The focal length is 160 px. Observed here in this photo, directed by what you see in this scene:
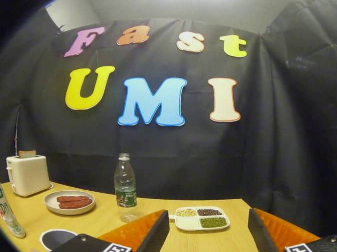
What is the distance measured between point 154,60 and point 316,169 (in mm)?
1038

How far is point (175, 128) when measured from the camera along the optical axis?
30.99 inches

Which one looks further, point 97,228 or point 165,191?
point 165,191

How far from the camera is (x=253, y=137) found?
73.1 cm

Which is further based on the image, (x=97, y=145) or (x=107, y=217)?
(x=97, y=145)

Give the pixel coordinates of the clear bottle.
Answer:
(125, 189)

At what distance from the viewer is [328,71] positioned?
40.2cm

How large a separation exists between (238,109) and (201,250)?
0.736 m

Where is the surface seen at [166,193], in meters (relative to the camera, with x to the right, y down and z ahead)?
(-0.027, 0.367, 0.728)

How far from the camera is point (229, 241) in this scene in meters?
0.273

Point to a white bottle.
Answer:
(2, 202)

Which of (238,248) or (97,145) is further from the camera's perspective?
(97,145)

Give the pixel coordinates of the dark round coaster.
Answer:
(56, 238)

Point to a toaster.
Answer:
[27, 174]

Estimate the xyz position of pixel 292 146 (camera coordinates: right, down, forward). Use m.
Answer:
(0.543, 0.092, 0.570)

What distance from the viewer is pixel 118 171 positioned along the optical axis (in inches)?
16.81

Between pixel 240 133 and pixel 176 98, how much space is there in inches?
14.95

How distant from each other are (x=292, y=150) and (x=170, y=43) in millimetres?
961

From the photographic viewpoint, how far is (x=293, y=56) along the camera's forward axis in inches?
23.59

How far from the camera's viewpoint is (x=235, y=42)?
871 mm

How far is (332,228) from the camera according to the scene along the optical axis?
269 mm
